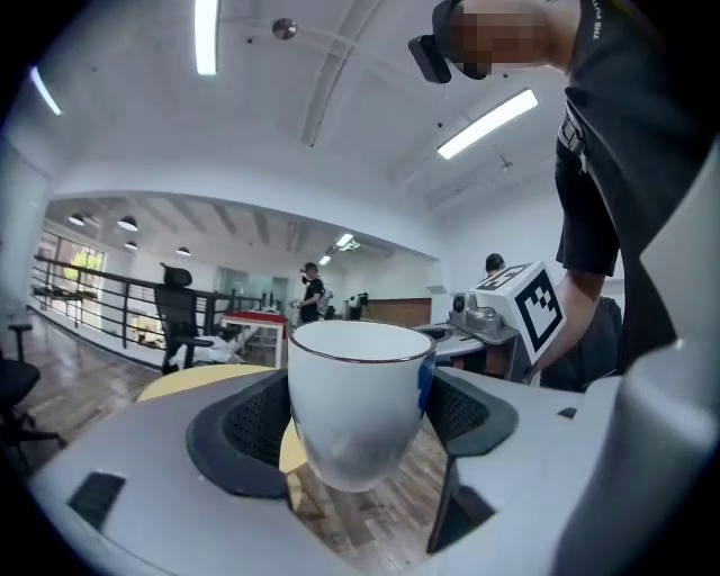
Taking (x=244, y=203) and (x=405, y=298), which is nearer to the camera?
(x=244, y=203)

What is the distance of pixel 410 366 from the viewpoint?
0.06m

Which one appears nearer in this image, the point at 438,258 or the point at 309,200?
the point at 309,200

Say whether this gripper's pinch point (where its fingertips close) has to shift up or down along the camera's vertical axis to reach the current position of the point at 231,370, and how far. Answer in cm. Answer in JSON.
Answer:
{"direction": "down", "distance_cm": 29.2}

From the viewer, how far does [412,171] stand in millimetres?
2483

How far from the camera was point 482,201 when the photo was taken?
95.71 inches

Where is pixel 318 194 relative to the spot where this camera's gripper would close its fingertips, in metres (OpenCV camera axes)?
(-0.633, -1.406, 2.111)

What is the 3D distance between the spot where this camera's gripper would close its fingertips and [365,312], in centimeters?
533.7

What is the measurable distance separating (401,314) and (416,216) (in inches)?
91.63

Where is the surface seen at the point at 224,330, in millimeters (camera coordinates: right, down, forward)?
(-1694, 520, 1719)

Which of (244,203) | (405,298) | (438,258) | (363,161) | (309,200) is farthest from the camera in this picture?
(405,298)

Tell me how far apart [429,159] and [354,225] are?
1596mm

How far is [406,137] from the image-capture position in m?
2.03

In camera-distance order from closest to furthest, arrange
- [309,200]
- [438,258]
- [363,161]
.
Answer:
1. [309,200]
2. [363,161]
3. [438,258]

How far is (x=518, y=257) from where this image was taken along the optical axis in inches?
74.04

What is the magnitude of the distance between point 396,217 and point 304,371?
3033mm

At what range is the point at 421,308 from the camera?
3595 millimetres

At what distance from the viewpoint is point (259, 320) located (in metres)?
2.02

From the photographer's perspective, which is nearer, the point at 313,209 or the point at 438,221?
the point at 313,209

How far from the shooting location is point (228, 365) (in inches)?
23.77

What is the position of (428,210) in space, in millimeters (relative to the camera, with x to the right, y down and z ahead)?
(1324, -1559, 3135)

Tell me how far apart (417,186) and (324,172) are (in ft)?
5.74

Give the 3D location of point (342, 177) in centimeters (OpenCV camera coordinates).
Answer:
(-31.5, -176.2, 240.8)

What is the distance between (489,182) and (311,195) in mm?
2894

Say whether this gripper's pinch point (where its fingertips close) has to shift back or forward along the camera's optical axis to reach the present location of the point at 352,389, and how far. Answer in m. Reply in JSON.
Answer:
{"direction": "back", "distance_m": 0.052}

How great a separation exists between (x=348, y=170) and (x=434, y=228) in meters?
1.96

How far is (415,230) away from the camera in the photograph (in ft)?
9.56
